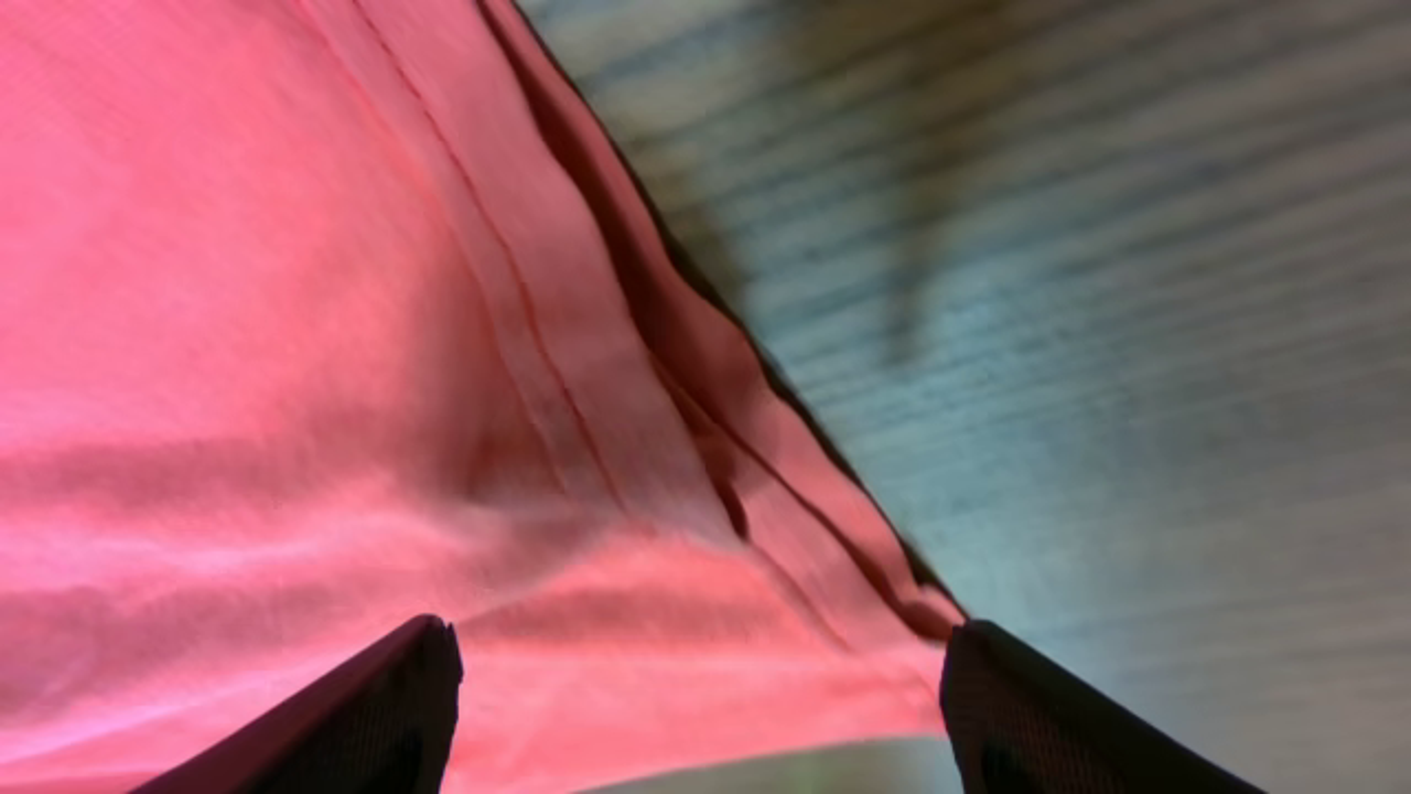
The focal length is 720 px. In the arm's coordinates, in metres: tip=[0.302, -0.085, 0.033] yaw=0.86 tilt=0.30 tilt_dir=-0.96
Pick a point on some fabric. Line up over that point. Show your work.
Fabric: pixel (384, 398)
Spot straight below the gripper: (716, 451)
Offset right in the image: about -0.058 m
Offset up in the image: about 0.007 m
Image right, in the arm's axes = (cos(yaw), sin(yaw)) = (cos(0.86), sin(0.86)) = (0.652, 0.758)
Image up, in the arm's axes = (-sin(yaw), cos(yaw)) = (-0.758, 0.652)
Move = offset right * image right + offset up * image up = -0.058 * (0.652, 0.758) + 0.007 * (-0.758, 0.652) = (-0.043, -0.039) m
Goal = tip + move = (0.302, -0.085) + (-0.043, -0.039) = (0.259, -0.124) m
Distance to move = sqrt((-0.043)^2 + (-0.039)^2) = 0.058 m
Already lined up (within 0.02 m)? 0.058 >= 0.02, so no
